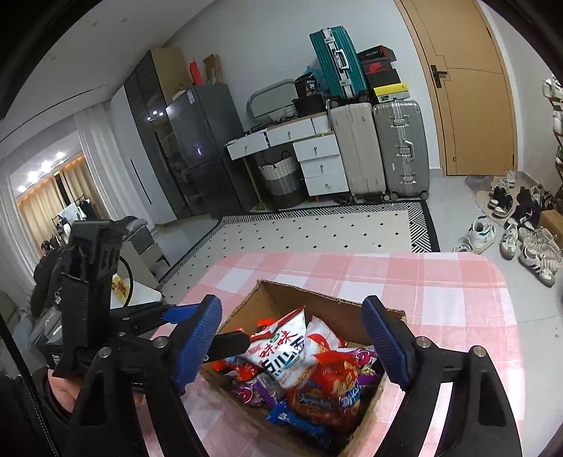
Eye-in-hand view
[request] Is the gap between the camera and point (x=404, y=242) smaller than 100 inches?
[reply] Yes.
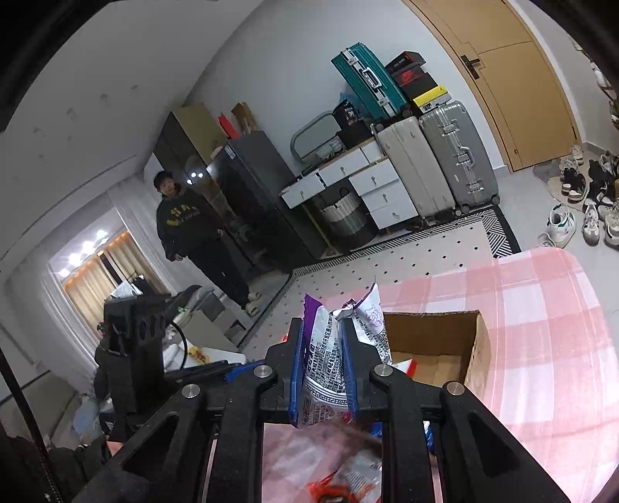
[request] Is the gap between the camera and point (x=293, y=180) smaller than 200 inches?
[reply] Yes.
